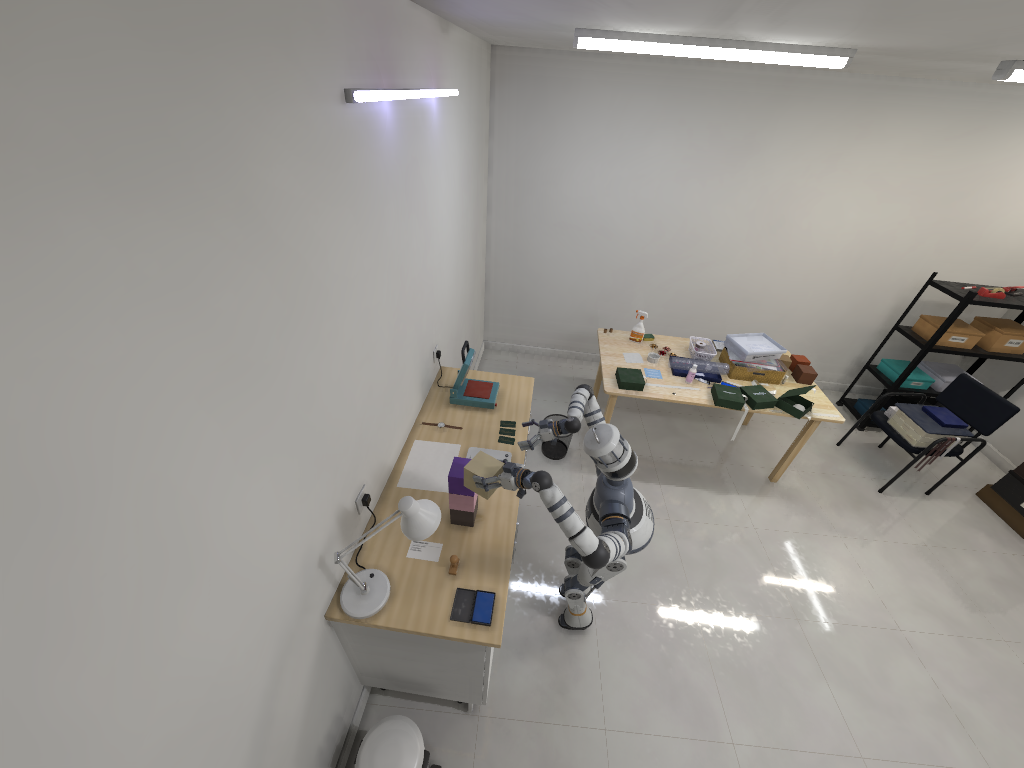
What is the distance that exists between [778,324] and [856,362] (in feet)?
3.190

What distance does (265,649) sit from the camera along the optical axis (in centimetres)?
104.1

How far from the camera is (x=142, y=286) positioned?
606 mm

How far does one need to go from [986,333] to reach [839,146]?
1969 millimetres

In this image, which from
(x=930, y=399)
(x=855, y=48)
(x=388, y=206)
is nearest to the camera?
(x=388, y=206)

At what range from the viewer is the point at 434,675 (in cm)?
161.4

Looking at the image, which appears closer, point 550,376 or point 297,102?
point 297,102

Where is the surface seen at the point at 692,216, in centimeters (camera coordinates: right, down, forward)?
(155.1, -144.0, 339.2)

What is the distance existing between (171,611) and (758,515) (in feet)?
10.804

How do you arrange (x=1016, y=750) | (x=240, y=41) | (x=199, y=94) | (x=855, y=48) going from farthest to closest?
1. (x=1016, y=750)
2. (x=855, y=48)
3. (x=240, y=41)
4. (x=199, y=94)

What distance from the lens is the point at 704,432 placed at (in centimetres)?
356.3

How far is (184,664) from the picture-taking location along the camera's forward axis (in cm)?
77.9

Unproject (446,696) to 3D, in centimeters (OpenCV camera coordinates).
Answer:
(-29.3, 139.7, 176.4)

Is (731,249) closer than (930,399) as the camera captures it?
Yes

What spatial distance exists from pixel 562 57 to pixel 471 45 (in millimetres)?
886

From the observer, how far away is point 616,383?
277.6cm

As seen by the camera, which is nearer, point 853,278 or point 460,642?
point 460,642

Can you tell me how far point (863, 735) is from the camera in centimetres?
190.7

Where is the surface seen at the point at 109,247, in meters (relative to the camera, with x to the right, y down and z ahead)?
(-0.565, -0.192, 0.554)

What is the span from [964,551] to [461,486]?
3.668 meters

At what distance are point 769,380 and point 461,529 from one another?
2.512m

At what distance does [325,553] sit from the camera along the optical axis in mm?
1309

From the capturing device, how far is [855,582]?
99.37 inches
